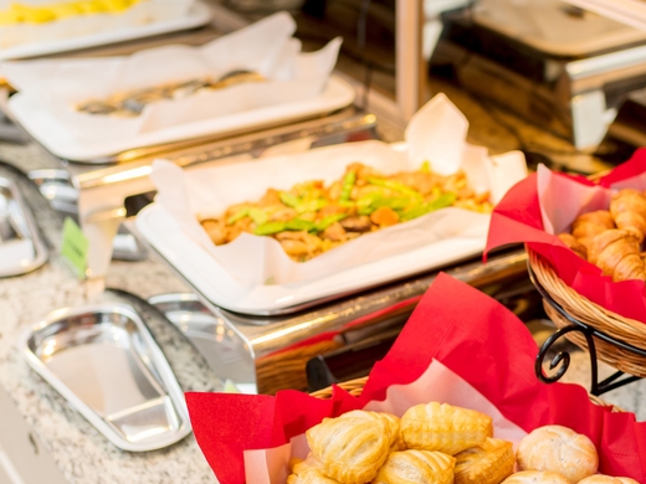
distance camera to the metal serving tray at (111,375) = 1.6 m
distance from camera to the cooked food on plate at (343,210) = 1.6 m
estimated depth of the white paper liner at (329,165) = 1.7 m
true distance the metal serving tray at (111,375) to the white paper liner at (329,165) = 0.4 m
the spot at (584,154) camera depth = 1.8 m
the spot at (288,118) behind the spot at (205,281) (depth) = 0.4 m
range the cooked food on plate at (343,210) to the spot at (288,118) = 0.3 m
